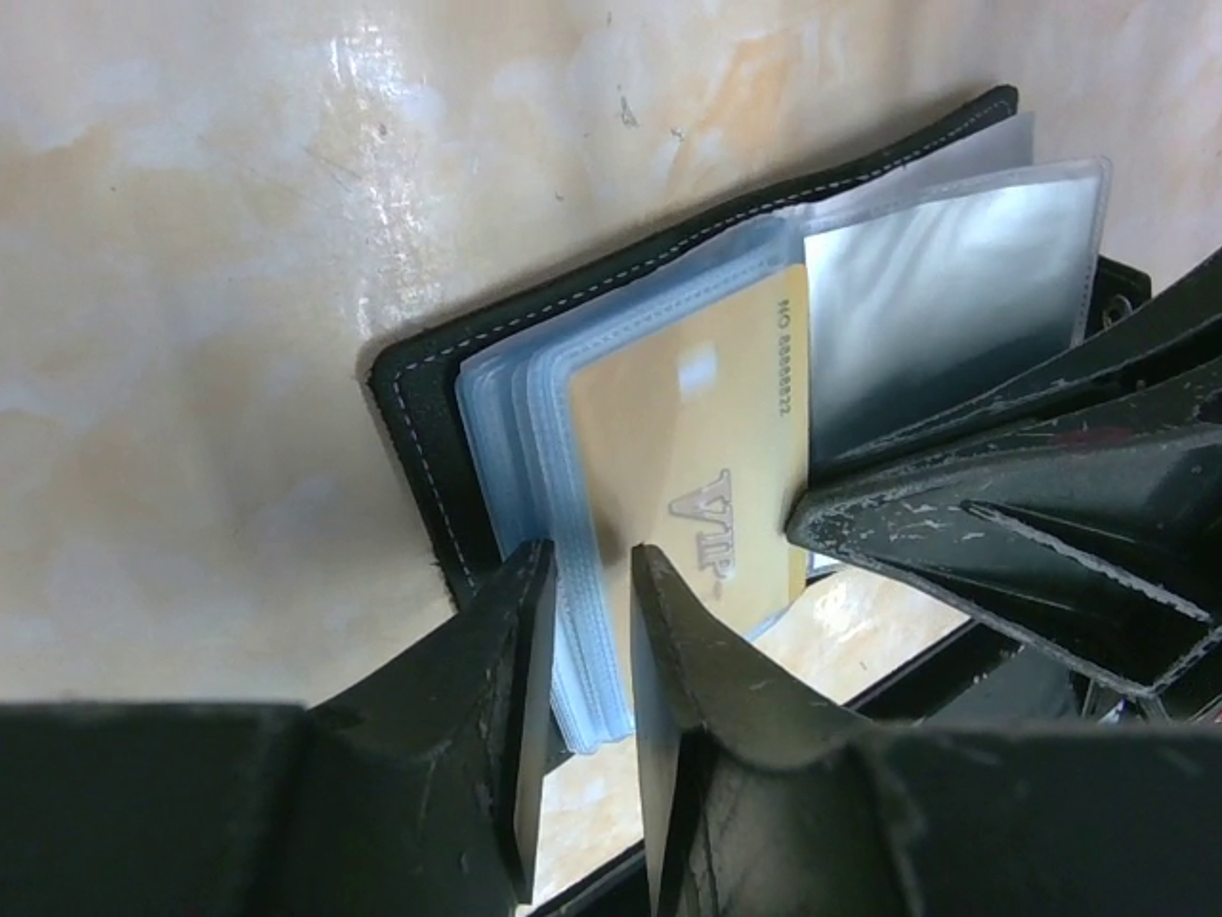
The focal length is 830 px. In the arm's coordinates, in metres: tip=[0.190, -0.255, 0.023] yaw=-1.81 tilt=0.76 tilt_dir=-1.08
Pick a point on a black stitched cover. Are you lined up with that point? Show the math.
Black stitched cover: at (422, 430)
Where the gripper would land if lowered straight down: (583, 565)
Offset right in the image ≈ -0.026 m
Offset up in the image ≈ 0.029 m
Image right, in the arm's axes = (cos(yaw), sin(yaw)) = (cos(-1.81), sin(-1.81)) = (-0.237, -0.972)
Image up, in the arm's axes = (-sin(yaw), cos(yaw)) = (0.972, -0.237)
Move = offset right * image right + offset up * image up = -0.026 * (-0.237, -0.972) + 0.029 * (0.972, -0.237) = (0.034, 0.018) m
Target = tip + move = (0.190, -0.255) + (0.034, 0.018) = (0.224, -0.237) m
Distance to move = sqrt(0.034^2 + 0.018^2) = 0.038 m
Lined up (within 0.02 m)? 0.038 >= 0.02, so no
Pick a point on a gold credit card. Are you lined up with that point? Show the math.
Gold credit card: at (678, 430)
Where the gripper would land if lowered straight down: (583, 565)
Offset right in the image ≈ 0.019 m
Offset up in the image ≈ 0.022 m
Image right, in the arm's axes = (cos(yaw), sin(yaw)) = (cos(-1.81), sin(-1.81)) = (-0.237, -0.972)
Image up, in the arm's axes = (-sin(yaw), cos(yaw)) = (0.972, -0.237)
Move = offset right * image right + offset up * image up = 0.019 * (-0.237, -0.972) + 0.022 * (0.972, -0.237) = (0.017, -0.024) m
Target = tip + move = (0.190, -0.255) + (0.017, -0.024) = (0.207, -0.279) m
Distance to move = sqrt(0.017^2 + (-0.024)^2) = 0.029 m
Lined up (within 0.02 m)? 0.029 >= 0.02, so no
